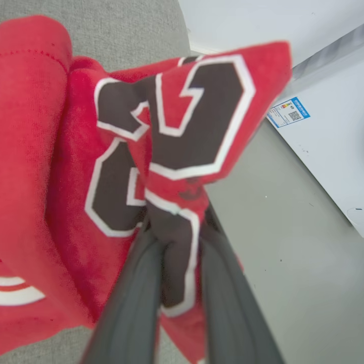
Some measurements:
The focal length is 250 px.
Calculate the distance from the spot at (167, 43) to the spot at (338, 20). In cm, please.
around 46.3 cm
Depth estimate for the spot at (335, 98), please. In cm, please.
around 56.0 cm
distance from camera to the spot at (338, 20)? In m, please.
around 0.488 m
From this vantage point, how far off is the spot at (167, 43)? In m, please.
around 0.233 m
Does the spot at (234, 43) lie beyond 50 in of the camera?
no
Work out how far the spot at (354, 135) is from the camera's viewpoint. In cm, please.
around 58.3 cm
